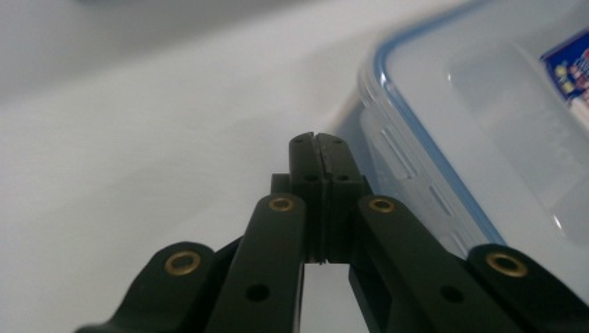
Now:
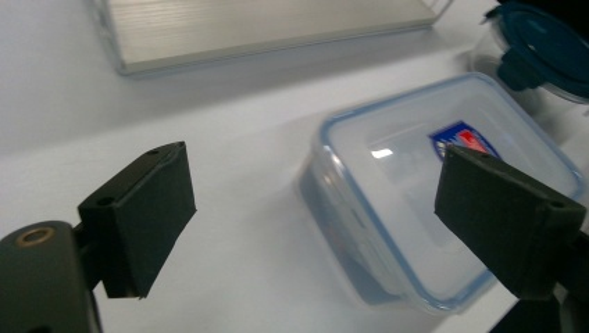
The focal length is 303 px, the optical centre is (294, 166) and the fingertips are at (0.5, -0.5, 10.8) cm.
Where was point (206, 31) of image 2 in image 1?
out of view
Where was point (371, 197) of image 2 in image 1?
[456, 161]
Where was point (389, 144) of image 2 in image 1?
[481, 75]
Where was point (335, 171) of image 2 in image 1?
[399, 126]
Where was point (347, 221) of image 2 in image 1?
[422, 203]
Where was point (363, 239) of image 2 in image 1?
[446, 229]
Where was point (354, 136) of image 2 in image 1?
[427, 64]
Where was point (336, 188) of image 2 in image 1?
[402, 151]
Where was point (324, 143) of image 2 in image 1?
[380, 79]
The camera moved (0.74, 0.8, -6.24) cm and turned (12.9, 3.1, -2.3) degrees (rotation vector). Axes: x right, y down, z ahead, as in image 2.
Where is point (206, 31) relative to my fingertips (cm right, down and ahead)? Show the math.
Same point in image 1: out of view, so can't triangulate
Depth ≈ 26.3 cm
Right of the camera ≈ -7.7 cm
Down from the camera ≈ -11.9 cm
Offset = (right, down, depth) − fingertips = (-7.7, -11.9, 26.3) − (0.5, -0.5, 10.8) = (-8.2, -11.4, 15.5) cm
Is that point where the fingertips would close? no
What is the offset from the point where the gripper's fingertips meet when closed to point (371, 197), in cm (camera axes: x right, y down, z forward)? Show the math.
Same point in image 1: (456, 161)
Lens distortion: small
Without the rotation = (456, 161) rotated by (-12.9, -3.1, 2.3) degrees = (438, 236)
Shift in x = 438 − 371 = 67 px
Pixels from centre = 438 − 294 = 144 px
Depth = (focal length × move right − pixels from centre × move ahead) / shift = (303 × 0.74 − 144 × (-6.24)) / 67 = (224.22 − (-898.56)) / 67 = 1122.78 / 67 = 16.8 cm
Right of the camera = (x − centre x) × depth / focal length = (371 − 294) × 16.8 / 303 = 4.3 cm
Down from the camera = (y − centre y) × depth / focal length = (197 − 166) × 16.8 / 303 = 1.7 cm
Offset = (right, down, depth) − fingertips = (4.3, 1.7, 16.8) − (0.5, -0.5, 10.8) = (3.8, 2.2, 6.0) cm
Is that point where the fingertips would close? no
